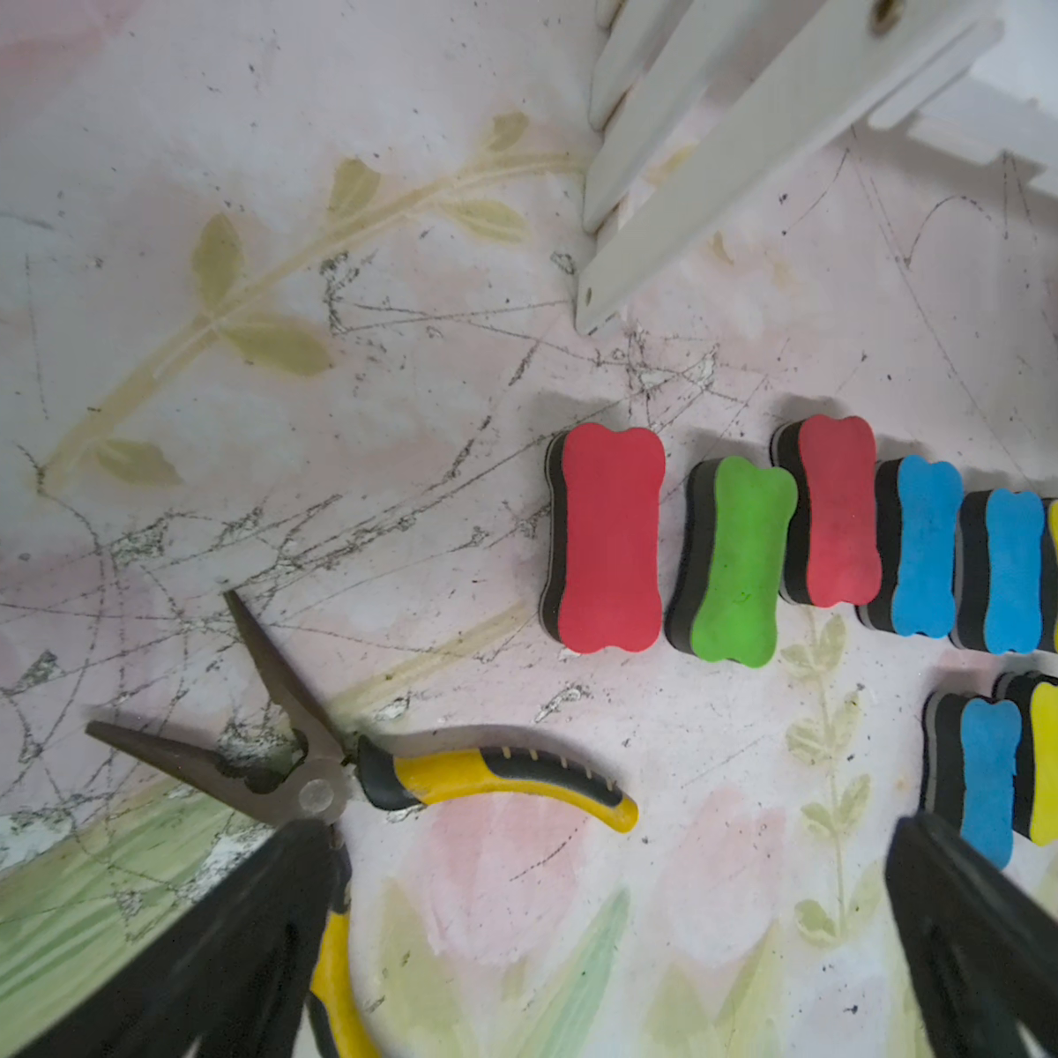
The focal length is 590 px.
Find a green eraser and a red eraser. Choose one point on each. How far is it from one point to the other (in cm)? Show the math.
Green eraser: at (741, 501), depth: about 21.9 cm
Red eraser: at (600, 604), depth: about 19.7 cm
Gap across the image: about 6.1 cm
Depth gap = 21.9 - 19.7 = 2.2 cm
Total distance = sqrt(gap across the image^2 + depth gap^2) = sqrt(6.1^2 + 2.2^2) = 6.5 cm
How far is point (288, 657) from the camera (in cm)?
18.0
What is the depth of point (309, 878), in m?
0.09
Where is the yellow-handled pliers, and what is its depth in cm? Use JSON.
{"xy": [401, 780], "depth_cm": 17.8}
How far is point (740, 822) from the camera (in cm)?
23.9
